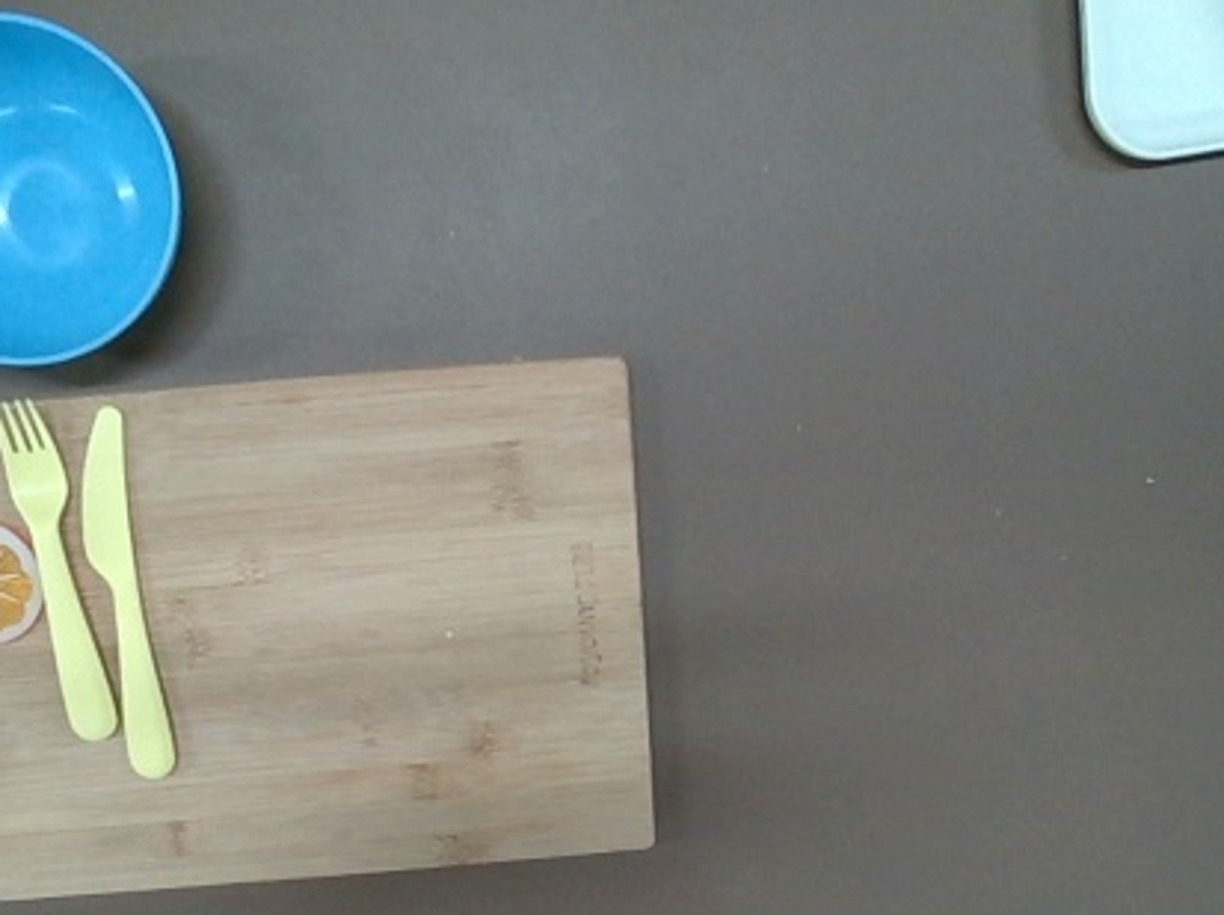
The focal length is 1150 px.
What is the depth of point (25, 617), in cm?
52.6
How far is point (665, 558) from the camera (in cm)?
55.0
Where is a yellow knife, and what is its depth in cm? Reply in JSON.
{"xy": [105, 469], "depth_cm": 51.5}
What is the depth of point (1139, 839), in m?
0.588
